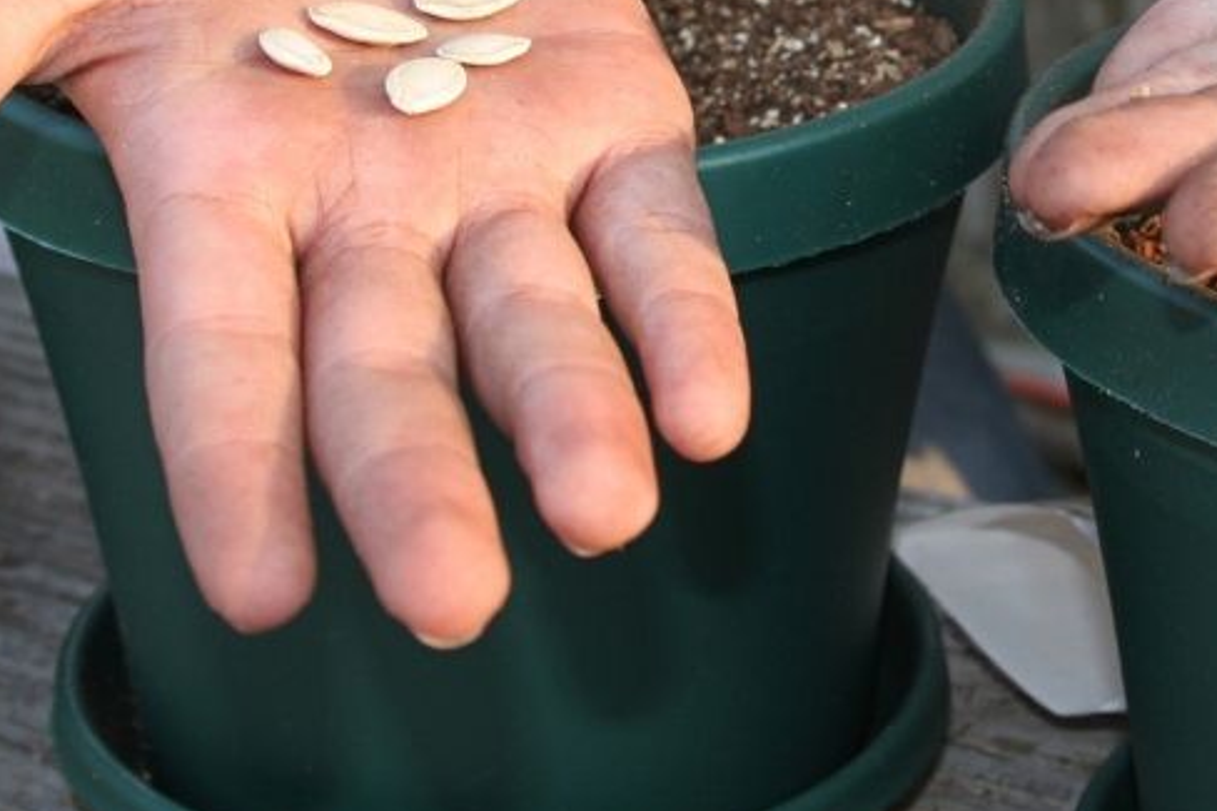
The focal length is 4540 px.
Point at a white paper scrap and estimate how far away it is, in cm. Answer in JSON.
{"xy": [1026, 597], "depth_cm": 92.7}
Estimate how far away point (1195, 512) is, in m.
0.72
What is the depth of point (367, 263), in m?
0.71
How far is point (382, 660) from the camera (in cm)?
78.3
